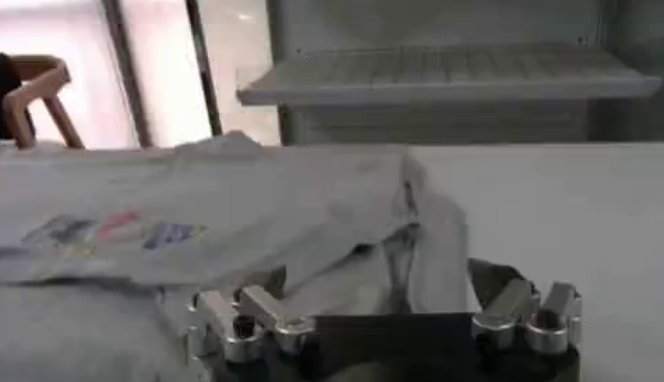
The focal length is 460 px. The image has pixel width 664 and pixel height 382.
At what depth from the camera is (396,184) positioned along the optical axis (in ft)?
1.354

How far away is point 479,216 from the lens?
1.159ft

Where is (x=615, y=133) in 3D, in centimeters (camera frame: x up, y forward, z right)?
(15.7, 119.5, 77.7)

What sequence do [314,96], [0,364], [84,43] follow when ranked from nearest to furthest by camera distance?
[0,364] < [314,96] < [84,43]

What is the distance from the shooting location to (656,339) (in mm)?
223

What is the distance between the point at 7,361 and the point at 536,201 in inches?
14.36

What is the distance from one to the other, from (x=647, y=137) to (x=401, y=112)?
64.7cm

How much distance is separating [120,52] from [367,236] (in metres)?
1.745

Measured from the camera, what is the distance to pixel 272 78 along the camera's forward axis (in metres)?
1.147

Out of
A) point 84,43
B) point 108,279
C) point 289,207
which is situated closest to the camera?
point 108,279

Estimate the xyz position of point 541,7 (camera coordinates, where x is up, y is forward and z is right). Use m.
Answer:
(0.498, 1.196, 0.572)

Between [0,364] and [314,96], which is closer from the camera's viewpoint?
[0,364]

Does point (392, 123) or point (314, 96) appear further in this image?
point (392, 123)

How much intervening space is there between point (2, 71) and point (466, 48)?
1.582 m

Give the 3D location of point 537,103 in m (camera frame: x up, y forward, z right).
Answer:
(0.249, 1.271, 0.590)

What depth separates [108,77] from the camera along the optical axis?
73.58 inches

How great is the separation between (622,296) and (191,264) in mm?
276

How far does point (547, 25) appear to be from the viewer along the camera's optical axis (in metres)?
1.212

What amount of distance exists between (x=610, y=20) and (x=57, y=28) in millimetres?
1923

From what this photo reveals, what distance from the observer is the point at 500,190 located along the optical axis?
38.9 centimetres

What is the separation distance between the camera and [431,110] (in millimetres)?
1343

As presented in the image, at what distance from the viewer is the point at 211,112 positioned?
1001mm

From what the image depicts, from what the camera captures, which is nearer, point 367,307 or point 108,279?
point 367,307
